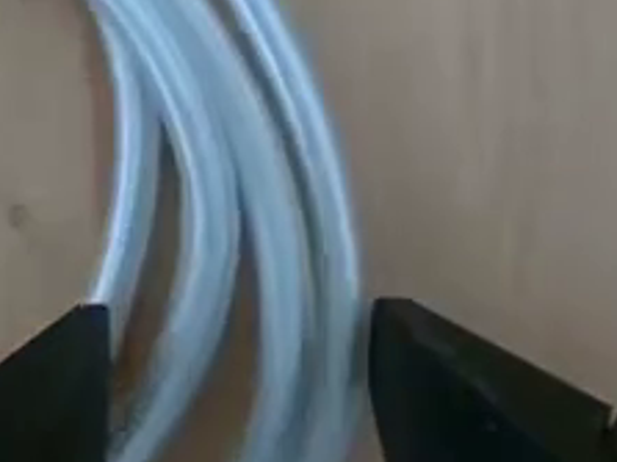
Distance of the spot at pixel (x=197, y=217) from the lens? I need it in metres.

The camera is 0.106 metres from the spot at pixel (x=197, y=217).

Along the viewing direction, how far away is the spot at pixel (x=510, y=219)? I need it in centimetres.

10.9 centimetres or so.

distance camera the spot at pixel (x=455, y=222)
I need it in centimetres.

Close to 10.9 centimetres.

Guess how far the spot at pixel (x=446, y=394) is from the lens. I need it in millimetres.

The camera is 87 millimetres from the spot at pixel (x=446, y=394).

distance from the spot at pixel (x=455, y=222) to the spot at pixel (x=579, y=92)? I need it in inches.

Around 0.8 inches, point to point.

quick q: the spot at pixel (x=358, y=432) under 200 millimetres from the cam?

Yes

